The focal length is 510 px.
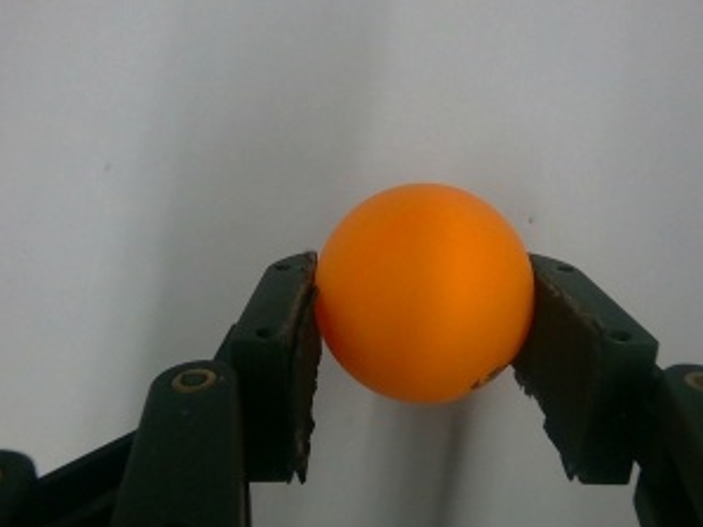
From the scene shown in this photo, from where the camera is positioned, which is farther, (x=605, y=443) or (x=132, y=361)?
(x=132, y=361)

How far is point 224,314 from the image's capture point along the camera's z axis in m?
0.15

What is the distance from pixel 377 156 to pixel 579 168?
56mm

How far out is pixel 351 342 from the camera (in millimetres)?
78

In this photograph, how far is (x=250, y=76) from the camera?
6.19 inches

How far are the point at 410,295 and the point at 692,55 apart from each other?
12.0 centimetres

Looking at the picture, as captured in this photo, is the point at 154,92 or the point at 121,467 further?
the point at 154,92

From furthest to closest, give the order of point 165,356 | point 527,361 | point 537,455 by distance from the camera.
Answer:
point 165,356
point 537,455
point 527,361

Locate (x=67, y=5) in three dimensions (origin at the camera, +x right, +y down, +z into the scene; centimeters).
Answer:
(-9.5, -8.6, 17.3)

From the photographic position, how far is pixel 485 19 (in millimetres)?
146

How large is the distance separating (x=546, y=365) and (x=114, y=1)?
0.571 feet

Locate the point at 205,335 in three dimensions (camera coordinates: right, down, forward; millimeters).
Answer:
(-43, 21, 153)

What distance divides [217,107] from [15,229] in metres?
0.08

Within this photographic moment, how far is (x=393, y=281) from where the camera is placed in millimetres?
75

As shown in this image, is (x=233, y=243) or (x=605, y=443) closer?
(x=605, y=443)

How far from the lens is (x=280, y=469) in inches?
2.89

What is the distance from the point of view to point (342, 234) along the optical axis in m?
0.09

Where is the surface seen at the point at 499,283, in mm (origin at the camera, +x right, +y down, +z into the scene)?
(22, 3, 76)

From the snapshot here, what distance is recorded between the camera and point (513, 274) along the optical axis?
0.259 ft

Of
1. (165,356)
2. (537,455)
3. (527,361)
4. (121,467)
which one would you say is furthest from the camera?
(165,356)

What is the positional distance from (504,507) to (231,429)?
0.10 metres

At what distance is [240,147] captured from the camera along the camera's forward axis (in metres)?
0.16

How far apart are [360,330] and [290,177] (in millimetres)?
85
